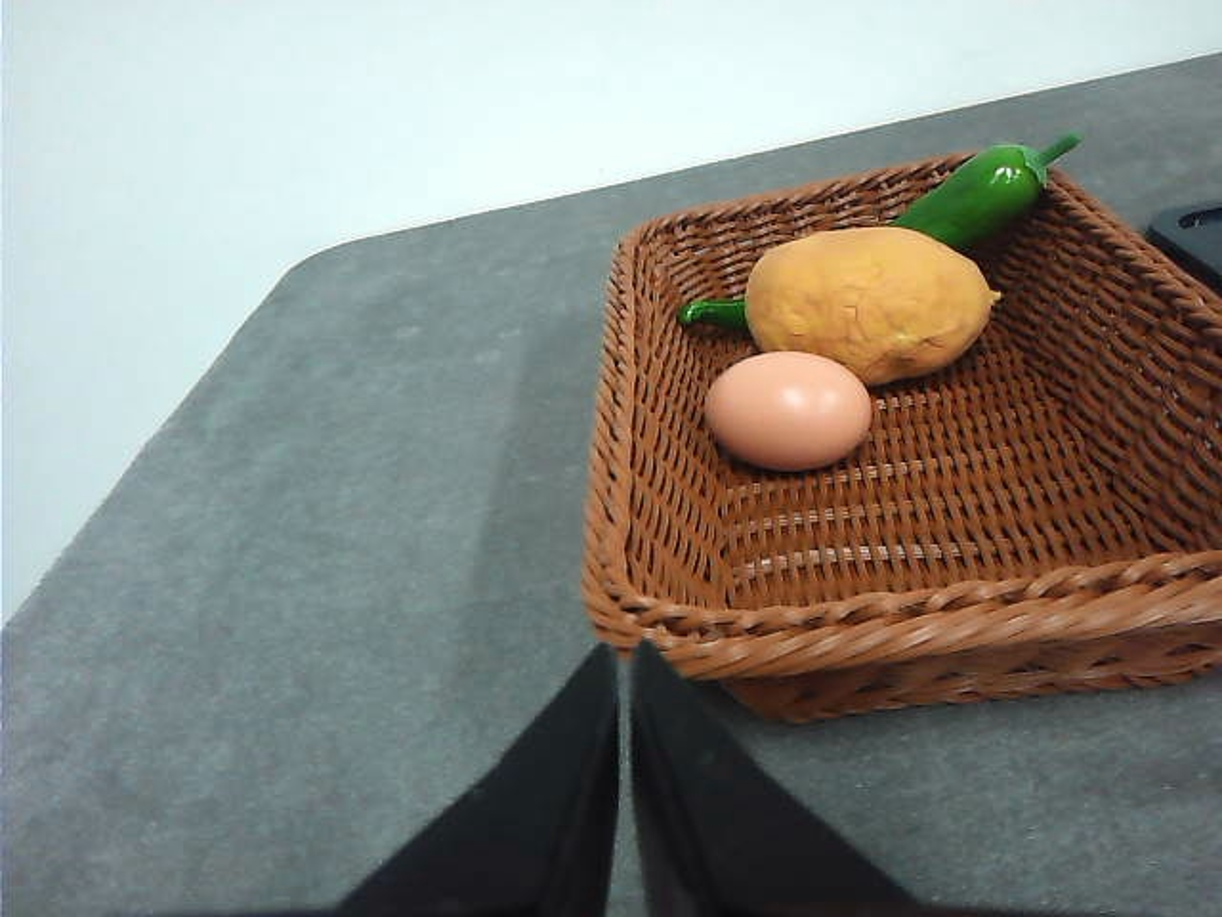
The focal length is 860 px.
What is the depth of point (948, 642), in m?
0.186
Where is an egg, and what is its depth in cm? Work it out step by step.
Location: (787, 409)
Edges: (705, 411), (871, 411)
Apparent size = 871 − 705 = 166 px
True size ≈ 5.9 cm
Depth = focal length × true size / apparent size = 860 × 5.9 / 166 = 30.6 cm
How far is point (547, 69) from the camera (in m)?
0.653
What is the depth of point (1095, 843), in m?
0.202
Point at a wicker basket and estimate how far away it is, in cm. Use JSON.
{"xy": [669, 575], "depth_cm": 25.0}
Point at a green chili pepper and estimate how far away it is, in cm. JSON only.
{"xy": [988, 191], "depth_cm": 35.7}
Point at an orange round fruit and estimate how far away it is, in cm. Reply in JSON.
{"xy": [869, 304], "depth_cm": 32.1}
